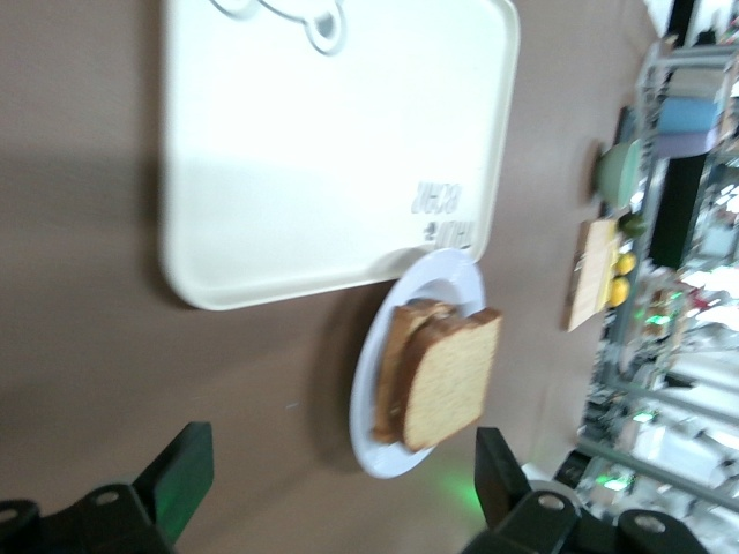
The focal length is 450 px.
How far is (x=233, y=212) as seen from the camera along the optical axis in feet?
0.830

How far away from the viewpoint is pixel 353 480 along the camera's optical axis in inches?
16.22

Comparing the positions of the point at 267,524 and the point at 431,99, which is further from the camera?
the point at 431,99

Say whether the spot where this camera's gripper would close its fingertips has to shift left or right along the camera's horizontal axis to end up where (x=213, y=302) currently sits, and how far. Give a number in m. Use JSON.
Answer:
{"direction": "left", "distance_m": 0.080}

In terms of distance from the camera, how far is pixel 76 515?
0.100 meters

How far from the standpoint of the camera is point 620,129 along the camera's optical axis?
969 millimetres

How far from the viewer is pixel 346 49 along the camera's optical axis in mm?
296

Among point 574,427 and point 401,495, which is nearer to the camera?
point 401,495

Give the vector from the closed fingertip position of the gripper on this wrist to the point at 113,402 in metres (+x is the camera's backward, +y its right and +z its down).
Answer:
(-0.057, -0.119, -0.002)

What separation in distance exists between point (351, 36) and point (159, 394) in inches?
9.93

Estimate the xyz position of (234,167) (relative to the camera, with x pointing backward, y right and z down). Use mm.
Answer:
(-248, -77, -63)

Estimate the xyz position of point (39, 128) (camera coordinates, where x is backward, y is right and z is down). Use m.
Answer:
(-0.177, -0.133, -0.061)

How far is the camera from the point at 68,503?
0.706 feet

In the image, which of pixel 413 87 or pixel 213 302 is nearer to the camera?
pixel 213 302

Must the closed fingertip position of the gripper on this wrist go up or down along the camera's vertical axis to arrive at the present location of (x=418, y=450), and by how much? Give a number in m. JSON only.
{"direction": "down", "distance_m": 0.073}

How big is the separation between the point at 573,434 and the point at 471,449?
0.793 meters

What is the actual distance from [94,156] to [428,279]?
26.9 cm

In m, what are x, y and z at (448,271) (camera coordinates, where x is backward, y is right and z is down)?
(-0.417, 0.070, -0.010)

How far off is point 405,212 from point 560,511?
31.1cm

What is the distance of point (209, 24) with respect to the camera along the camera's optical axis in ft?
0.721

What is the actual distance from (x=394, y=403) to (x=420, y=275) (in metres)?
0.107

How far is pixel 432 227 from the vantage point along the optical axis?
43.1cm

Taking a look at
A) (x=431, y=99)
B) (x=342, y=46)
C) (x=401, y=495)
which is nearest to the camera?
(x=342, y=46)

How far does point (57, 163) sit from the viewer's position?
0.602 ft

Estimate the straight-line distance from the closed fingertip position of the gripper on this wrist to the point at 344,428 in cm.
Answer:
22.9

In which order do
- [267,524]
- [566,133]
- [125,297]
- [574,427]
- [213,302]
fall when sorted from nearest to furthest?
[125,297] → [213,302] → [267,524] → [566,133] → [574,427]

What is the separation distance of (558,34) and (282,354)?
560 millimetres
